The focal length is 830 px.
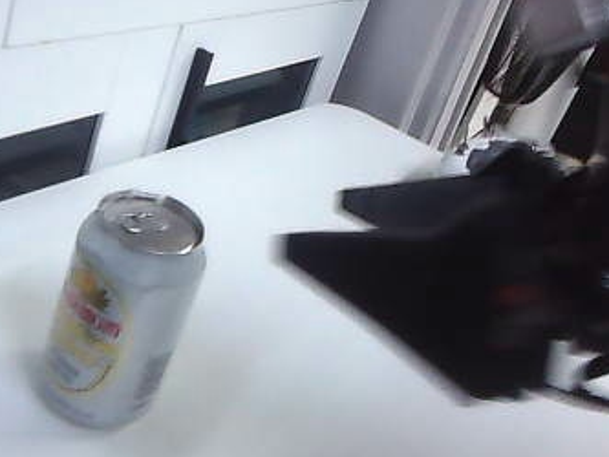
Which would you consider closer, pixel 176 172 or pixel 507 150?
pixel 507 150

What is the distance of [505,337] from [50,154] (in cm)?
47.6

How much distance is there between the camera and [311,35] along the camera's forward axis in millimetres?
927

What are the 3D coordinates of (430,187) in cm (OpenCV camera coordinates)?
(5.3, -1.8, 35.4)

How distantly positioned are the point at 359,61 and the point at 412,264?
82.3cm

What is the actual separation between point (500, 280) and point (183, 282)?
195 mm

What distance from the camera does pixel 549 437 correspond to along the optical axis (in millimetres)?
576

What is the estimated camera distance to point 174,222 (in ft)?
1.347

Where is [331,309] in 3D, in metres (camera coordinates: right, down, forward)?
(0.020, 0.059, 0.616)

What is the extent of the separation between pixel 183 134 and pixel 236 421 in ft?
1.209

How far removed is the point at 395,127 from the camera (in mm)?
1070

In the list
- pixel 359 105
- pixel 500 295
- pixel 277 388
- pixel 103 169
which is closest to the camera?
pixel 500 295

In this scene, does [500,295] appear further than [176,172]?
No

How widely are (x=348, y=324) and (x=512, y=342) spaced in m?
0.369

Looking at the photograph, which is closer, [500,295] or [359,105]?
[500,295]

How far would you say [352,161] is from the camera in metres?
0.876

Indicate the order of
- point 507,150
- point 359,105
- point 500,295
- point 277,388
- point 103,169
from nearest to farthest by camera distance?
point 500,295
point 507,150
point 277,388
point 103,169
point 359,105

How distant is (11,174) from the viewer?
605 millimetres

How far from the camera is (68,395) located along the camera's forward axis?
42.6 cm

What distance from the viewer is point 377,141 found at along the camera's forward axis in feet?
3.117

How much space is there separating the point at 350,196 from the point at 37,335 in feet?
0.734

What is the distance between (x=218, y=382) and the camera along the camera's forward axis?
1.650 ft

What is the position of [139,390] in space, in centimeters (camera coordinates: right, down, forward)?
(-8.6, 8.4, 43.2)
